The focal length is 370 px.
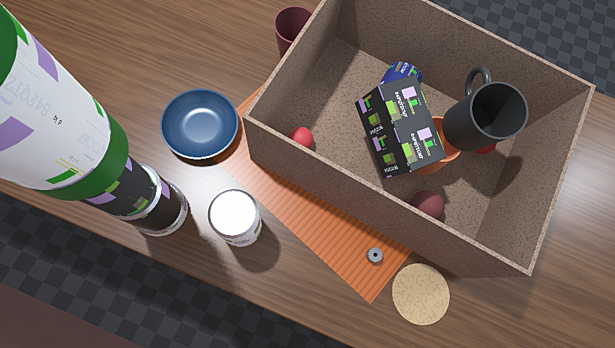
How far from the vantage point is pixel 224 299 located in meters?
1.179

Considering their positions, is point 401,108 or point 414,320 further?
point 414,320

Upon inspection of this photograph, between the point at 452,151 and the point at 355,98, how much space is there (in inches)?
7.59

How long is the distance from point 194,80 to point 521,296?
0.666m

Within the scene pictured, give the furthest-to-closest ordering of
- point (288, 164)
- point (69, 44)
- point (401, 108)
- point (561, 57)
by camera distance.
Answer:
point (561, 57) → point (69, 44) → point (288, 164) → point (401, 108)

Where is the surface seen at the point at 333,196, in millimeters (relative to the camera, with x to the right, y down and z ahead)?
(41, 35, 567)

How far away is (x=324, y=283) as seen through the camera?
581mm

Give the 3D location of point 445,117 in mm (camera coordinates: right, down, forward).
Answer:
(215, -87, 572)

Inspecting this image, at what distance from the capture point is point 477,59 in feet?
1.917

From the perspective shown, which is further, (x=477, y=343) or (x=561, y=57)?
(x=561, y=57)

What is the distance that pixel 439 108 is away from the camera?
0.684m

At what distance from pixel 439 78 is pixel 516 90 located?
0.604 ft

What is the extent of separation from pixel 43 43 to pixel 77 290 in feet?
2.664

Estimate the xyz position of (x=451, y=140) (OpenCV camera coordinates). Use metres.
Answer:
(0.222, -0.052, 0.567)

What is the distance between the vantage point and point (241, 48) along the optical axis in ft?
2.259

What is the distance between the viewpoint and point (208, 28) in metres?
0.695

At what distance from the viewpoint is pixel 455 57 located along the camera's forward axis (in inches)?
23.74

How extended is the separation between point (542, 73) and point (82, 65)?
75.5cm

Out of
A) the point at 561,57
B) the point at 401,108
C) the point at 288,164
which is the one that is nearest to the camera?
the point at 401,108

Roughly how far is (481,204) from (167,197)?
0.508m

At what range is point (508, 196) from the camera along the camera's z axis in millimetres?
586

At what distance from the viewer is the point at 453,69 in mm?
627
